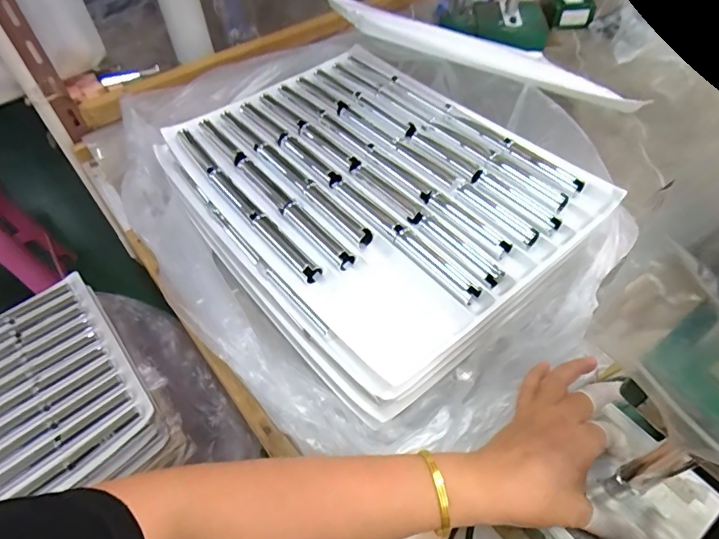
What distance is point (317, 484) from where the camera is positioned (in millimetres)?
308

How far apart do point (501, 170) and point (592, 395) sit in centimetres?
24.6

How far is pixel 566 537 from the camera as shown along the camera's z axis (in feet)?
1.10

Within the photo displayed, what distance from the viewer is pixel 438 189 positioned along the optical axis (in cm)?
47.0

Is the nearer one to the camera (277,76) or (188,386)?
(277,76)

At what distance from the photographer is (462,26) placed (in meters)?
0.90

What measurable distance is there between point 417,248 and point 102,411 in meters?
0.46

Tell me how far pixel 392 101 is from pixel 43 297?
0.61 meters

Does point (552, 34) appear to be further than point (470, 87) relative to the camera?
Yes

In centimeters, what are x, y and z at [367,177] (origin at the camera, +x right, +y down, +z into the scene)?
(0.9, -9.9, 49.5)

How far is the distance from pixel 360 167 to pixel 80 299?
511mm

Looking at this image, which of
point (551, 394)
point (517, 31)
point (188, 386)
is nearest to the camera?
point (551, 394)

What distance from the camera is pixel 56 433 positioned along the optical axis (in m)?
0.56

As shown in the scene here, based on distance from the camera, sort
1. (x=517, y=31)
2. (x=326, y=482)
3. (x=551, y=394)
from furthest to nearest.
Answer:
1. (x=517, y=31)
2. (x=551, y=394)
3. (x=326, y=482)

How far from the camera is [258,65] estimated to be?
2.038 feet

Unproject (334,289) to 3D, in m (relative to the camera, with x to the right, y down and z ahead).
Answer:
(-0.023, 0.018, 0.423)

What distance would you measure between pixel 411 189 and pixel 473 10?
0.64 meters

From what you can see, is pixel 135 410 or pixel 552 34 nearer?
pixel 135 410

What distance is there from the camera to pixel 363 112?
563 mm

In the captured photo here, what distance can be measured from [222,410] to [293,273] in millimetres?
438

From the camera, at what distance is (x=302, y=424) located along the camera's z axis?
390 millimetres

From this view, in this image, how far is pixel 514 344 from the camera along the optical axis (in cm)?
41.4

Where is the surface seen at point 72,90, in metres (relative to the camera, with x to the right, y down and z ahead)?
(-0.485, -0.302, 0.771)
